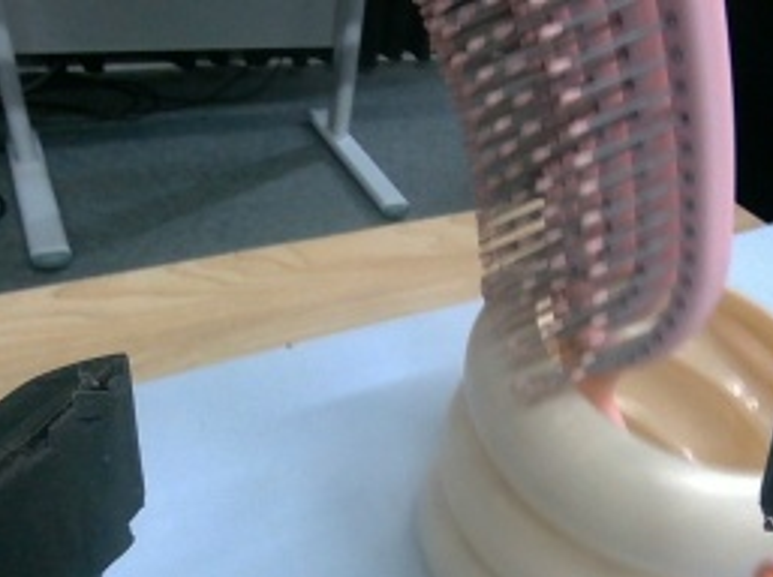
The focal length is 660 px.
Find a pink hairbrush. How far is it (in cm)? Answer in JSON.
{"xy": [588, 79], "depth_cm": 10.4}
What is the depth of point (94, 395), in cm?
7.9
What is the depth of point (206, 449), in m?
0.24
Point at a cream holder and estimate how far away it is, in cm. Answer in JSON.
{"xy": [597, 542], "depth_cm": 14.9}
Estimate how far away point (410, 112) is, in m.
1.97
